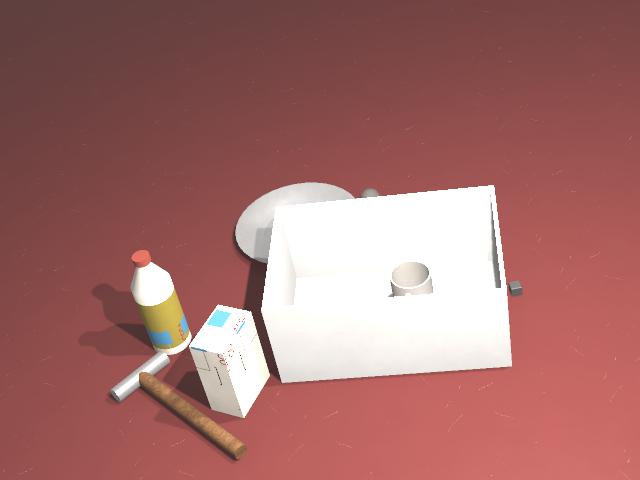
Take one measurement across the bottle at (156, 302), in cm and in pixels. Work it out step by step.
True span ≈ 6.7 cm
Endpoints: (139, 309), (176, 294)
Span in pixels = sqrt((176 - 139)^2 + (309 - 294)^2) = 40 px
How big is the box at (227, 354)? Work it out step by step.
True span ≈ 18.2 cm
Endpoints: (214, 310), (245, 415)
Span in pixels = sqrt((245 - 214)^2 + (415 - 310)^2) = 109 px
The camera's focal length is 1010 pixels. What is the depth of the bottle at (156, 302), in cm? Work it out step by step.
Depth = focal length * true span / span in pixels = 1010 * 6.7 / 40 = 169.2 cm
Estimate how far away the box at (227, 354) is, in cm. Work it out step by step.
Depth = focal length * true span / span in pixels = 1010 * 18.2 / 109 = 168.6 cm
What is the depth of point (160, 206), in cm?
213.2
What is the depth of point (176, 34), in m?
2.709
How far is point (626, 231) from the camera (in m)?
1.833
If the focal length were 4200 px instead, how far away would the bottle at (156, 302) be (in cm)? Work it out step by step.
Depth = focal length * true span / span in pixels = 4200 * 6.7 / 40 = 703.5 cm
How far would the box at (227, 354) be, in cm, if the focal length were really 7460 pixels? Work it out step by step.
Depth = focal length * true span / span in pixels = 7460 * 18.2 / 109 = 1245.6 cm
